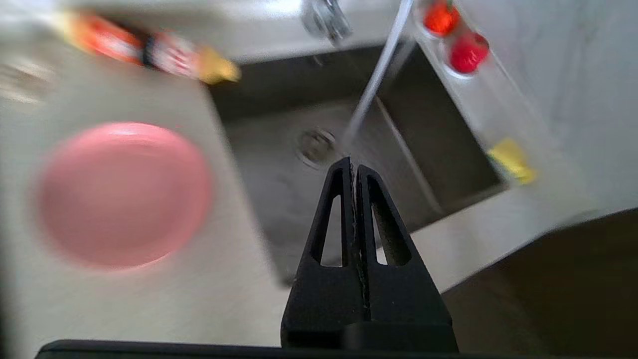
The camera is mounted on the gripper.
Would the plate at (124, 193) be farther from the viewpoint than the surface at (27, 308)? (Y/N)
Y
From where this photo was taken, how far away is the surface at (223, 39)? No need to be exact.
Estimated at 59 cm.
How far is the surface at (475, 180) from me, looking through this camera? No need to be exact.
Its depth is about 71 cm.
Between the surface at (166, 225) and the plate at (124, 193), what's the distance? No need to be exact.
roughly 7 cm
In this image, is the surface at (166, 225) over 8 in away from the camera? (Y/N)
Y
